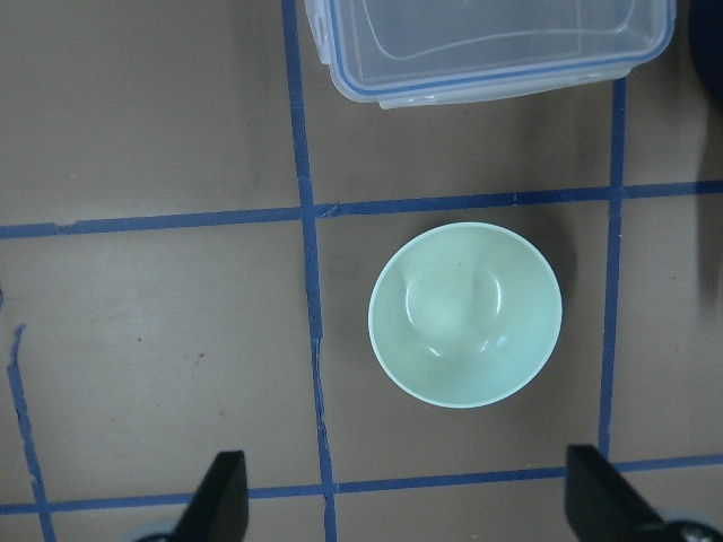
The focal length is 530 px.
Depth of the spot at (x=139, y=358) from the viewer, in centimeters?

Somewhere near 41.9 cm.

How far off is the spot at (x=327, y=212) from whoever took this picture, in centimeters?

Depth: 39.5 cm.

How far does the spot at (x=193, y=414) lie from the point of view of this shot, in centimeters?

I'd estimate 43.2 cm.

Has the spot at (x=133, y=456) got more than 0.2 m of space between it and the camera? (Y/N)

Y

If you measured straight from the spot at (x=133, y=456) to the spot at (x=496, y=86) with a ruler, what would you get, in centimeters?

Just about 40.0 cm.

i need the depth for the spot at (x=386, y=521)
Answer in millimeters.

Approximately 462 mm.

